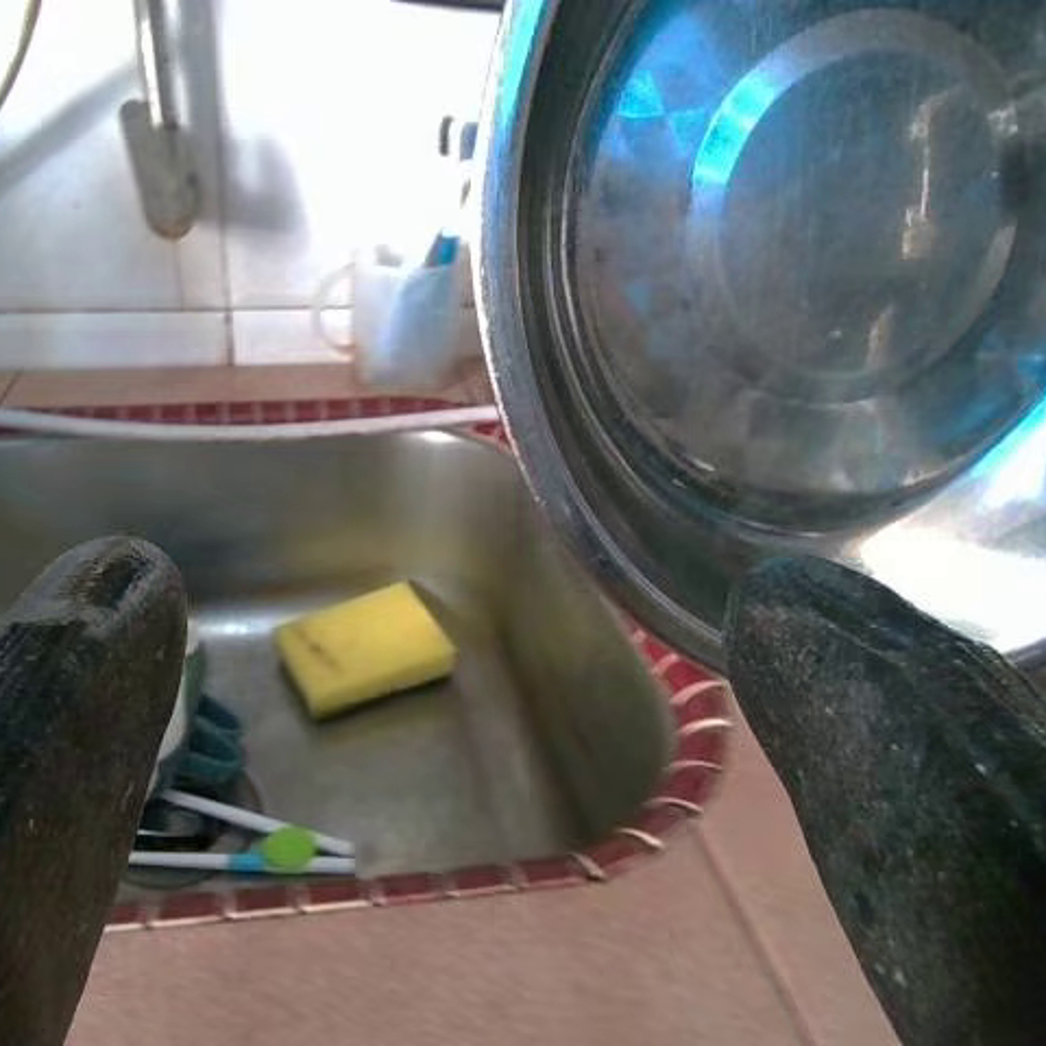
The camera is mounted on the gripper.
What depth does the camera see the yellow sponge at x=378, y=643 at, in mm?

Approximately 539 millimeters

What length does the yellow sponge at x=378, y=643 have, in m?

Approximately 0.094 meters

